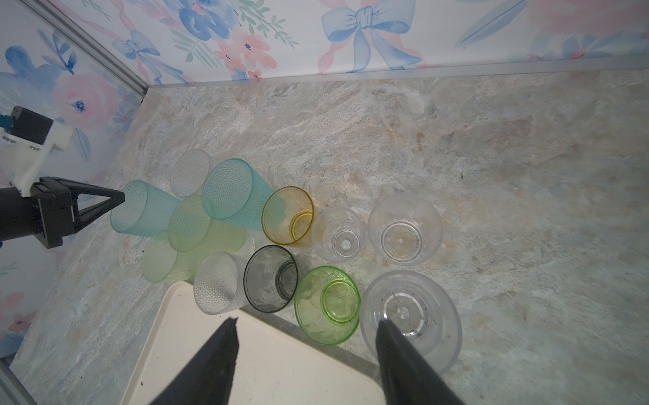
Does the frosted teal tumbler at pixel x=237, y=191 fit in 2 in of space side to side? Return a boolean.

False

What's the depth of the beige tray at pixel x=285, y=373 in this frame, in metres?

0.306 m

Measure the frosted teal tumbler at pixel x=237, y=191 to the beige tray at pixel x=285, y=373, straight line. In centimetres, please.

23.6 cm

